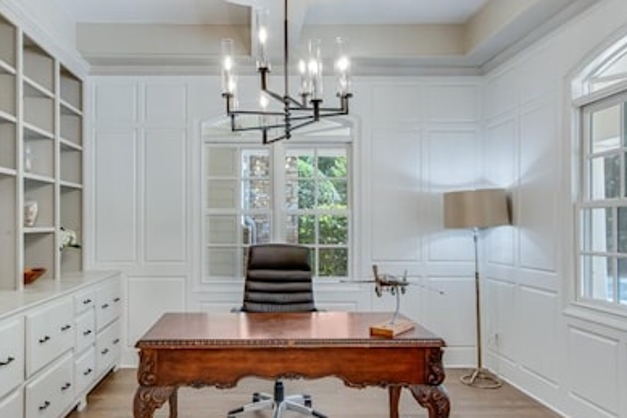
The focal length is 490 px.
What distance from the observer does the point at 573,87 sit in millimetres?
3411

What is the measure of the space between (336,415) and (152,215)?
2.33 m

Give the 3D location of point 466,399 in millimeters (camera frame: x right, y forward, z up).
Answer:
(1108, 3706, -1397)

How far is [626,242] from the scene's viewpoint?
306 centimetres

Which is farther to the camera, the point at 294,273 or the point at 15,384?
the point at 294,273

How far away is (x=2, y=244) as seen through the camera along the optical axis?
9.40 ft

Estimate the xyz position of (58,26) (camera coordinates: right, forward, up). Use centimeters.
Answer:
(-195, 360, 139)

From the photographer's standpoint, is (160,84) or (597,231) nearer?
(597,231)

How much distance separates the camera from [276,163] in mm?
4542

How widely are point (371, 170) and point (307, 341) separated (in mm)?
2517

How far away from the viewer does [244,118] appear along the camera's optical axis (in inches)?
182

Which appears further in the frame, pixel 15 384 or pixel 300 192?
pixel 300 192

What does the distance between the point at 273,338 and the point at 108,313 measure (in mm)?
2098

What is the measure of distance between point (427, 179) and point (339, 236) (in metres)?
0.95

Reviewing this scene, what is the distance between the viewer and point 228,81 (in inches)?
86.5

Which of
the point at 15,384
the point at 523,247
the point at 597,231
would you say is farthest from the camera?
the point at 523,247

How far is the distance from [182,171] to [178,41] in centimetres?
112

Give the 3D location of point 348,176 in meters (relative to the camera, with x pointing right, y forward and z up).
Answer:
(0.31, 4.61, 0.30)

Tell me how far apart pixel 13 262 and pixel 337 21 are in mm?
3082

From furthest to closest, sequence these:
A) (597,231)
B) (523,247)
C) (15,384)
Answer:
1. (523,247)
2. (597,231)
3. (15,384)

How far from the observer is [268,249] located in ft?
11.3

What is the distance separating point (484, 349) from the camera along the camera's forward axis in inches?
177

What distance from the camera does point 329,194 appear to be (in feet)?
15.1
